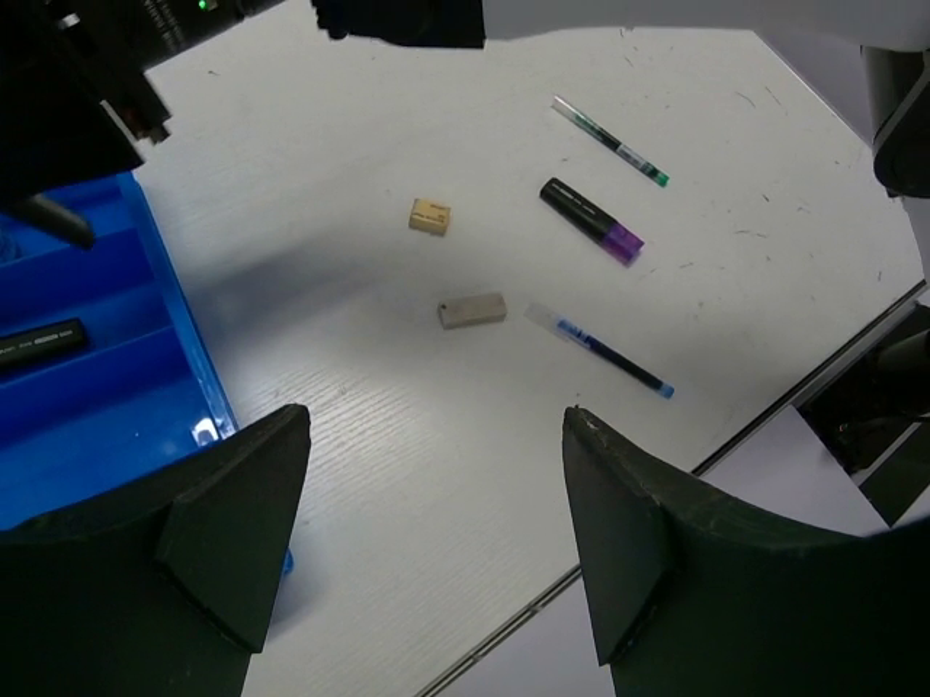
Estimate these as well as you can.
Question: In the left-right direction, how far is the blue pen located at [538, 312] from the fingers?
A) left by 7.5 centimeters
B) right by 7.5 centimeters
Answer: B) right by 7.5 centimeters

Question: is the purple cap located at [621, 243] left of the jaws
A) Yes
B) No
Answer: B) No

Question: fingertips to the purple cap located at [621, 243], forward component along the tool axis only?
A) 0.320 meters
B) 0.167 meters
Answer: A) 0.320 meters

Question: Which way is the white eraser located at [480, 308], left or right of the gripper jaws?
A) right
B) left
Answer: A) right

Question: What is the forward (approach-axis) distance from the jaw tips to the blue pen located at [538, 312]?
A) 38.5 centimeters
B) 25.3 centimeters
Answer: B) 25.3 centimeters

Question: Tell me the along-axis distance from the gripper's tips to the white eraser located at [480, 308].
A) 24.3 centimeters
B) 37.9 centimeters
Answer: A) 24.3 centimeters

